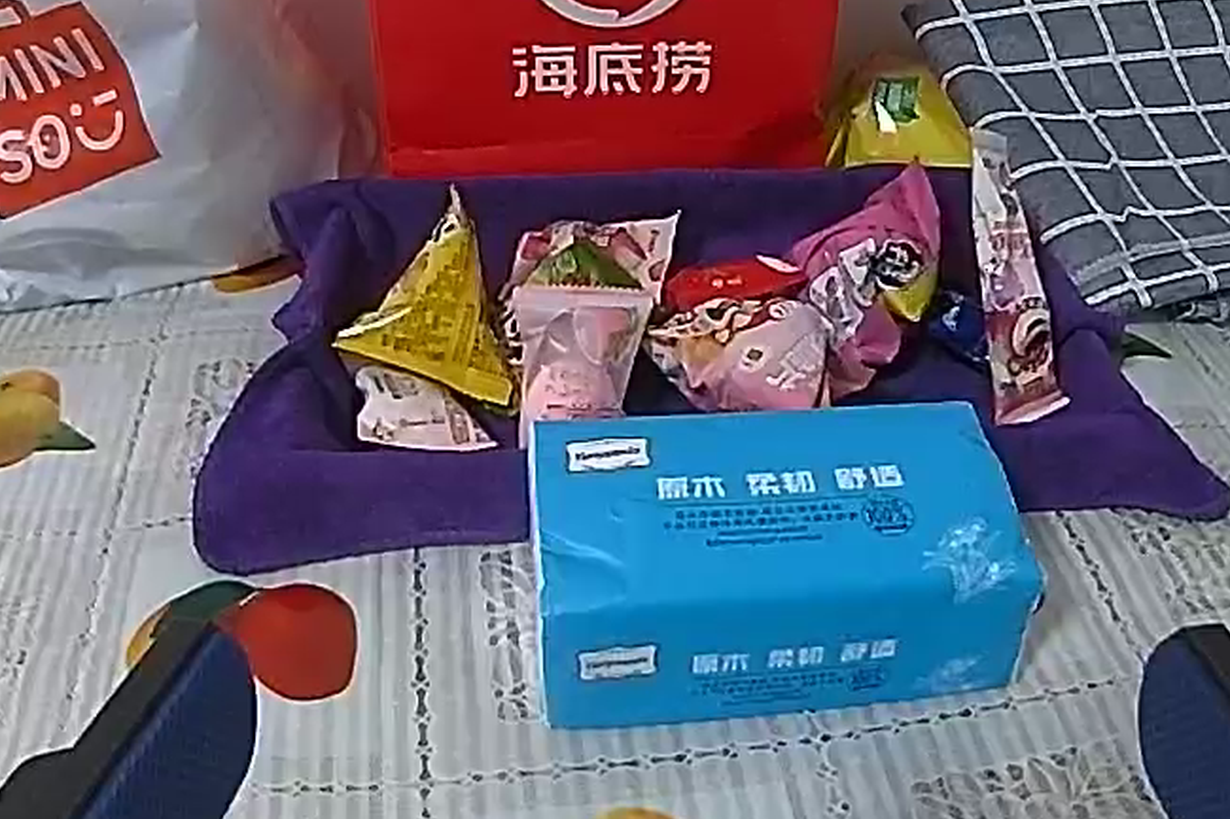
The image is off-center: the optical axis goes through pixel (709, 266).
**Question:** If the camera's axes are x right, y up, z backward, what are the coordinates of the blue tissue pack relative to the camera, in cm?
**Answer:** (3.0, -7.1, -33.6)

